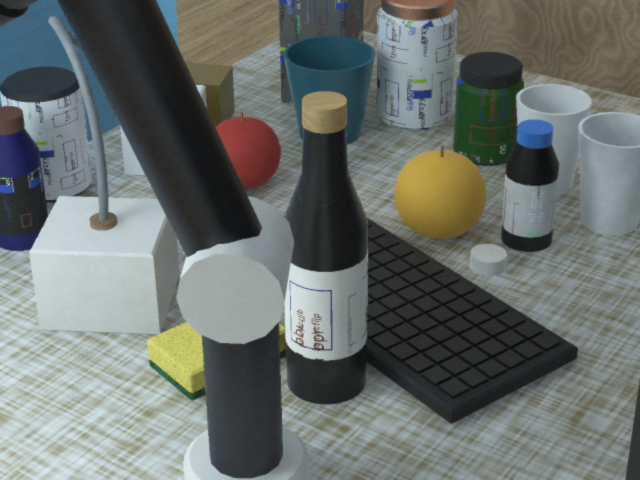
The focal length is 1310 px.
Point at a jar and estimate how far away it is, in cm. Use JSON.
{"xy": [487, 107], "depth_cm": 125.2}
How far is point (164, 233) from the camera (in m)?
1.047
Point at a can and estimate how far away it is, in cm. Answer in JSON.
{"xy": [53, 126], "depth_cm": 119.2}
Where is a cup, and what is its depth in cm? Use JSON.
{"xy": [610, 172], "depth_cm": 113.4}
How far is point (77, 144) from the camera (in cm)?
121.8
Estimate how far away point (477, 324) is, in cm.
102.6
